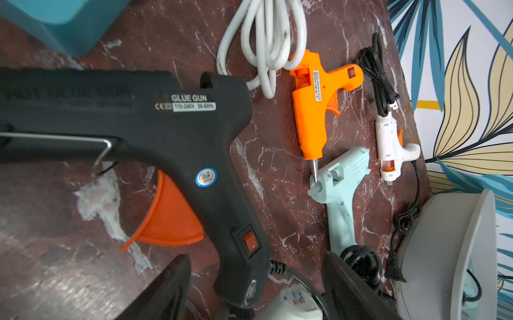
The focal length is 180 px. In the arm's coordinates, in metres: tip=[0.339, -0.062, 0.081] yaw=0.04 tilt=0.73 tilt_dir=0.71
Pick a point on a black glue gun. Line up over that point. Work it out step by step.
Black glue gun: at (73, 115)
Spot straight below the gripper: (240, 246)
Offset right in the picture ≈ -0.073 m
Offset up in the picture ≈ 0.070 m
Picture right, in the arm's axes = (cos(yaw), sin(yaw)) = (cos(0.04), sin(0.04)) = (0.999, 0.040)
Picture up, in the arm's axes = (-sin(yaw), cos(yaw)) = (-0.040, 0.999)
Move = offset right · picture right + offset up · picture up = -0.073 · (0.999, 0.040) + 0.070 · (-0.040, 0.999) = (-0.076, 0.067) m
New position = tip + move = (0.339, -0.062) + (-0.076, 0.067) = (0.263, 0.005) m
Distance to move = √((-0.076)² + 0.067²) = 0.101 m
Lined up before moving (within 0.02 m)? 0.101 ≥ 0.02, so no
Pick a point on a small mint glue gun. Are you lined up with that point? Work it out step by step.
Small mint glue gun: at (341, 176)
Spot straight below the gripper: (240, 246)
Offset right in the picture ≈ 0.146 m
Offset up in the picture ≈ 0.027 m
Picture right, in the arm's axes = (cos(yaw), sin(yaw)) = (cos(0.04), sin(0.04)) = (0.999, 0.040)
Picture up, in the arm's axes = (-sin(yaw), cos(yaw)) = (-0.040, 0.999)
Move = offset right · picture right + offset up · picture up = 0.146 · (0.999, 0.040) + 0.027 · (-0.040, 0.999) = (0.145, 0.033) m
New position = tip + move = (0.339, -0.062) + (0.145, 0.033) = (0.484, -0.029) m
Distance to move = √(0.145² + 0.033²) = 0.149 m
Lined up (within 0.02 m)? 0.149 ≥ 0.02, so no
